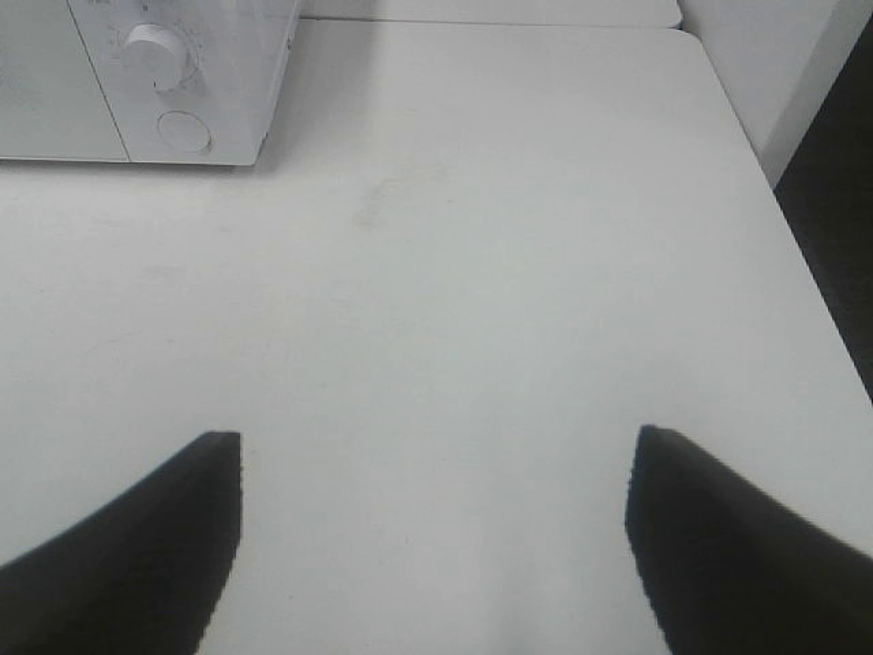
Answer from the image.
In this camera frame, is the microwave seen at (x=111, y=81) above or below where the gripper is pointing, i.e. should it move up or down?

Up

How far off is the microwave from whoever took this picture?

45.7cm

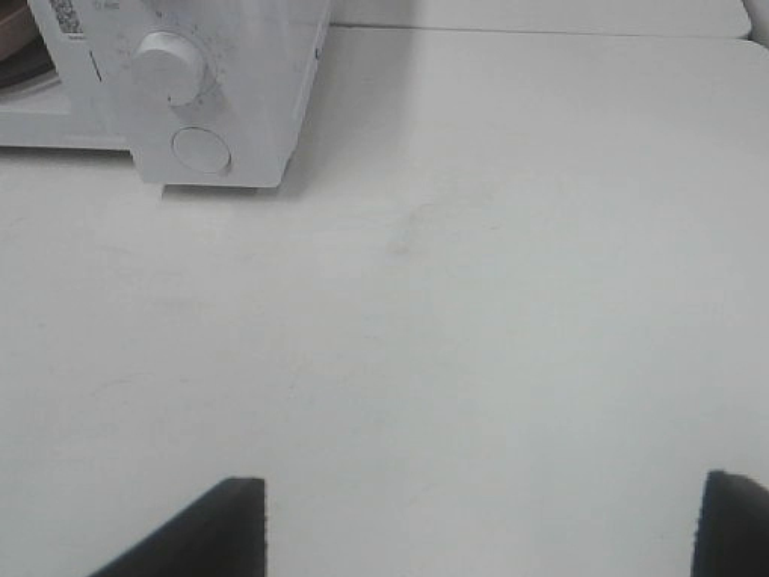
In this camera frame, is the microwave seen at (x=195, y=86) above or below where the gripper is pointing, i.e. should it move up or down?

Up

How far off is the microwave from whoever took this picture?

43.5cm

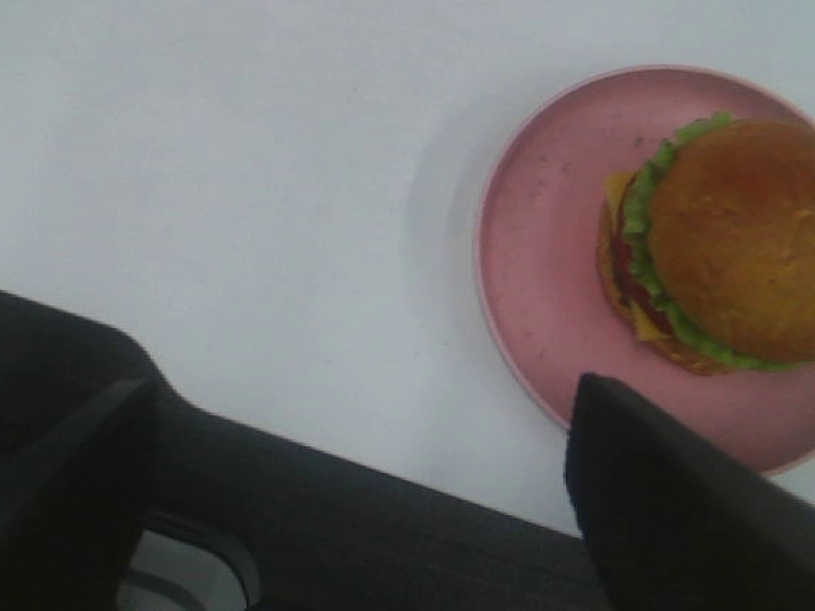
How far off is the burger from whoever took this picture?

28.3cm

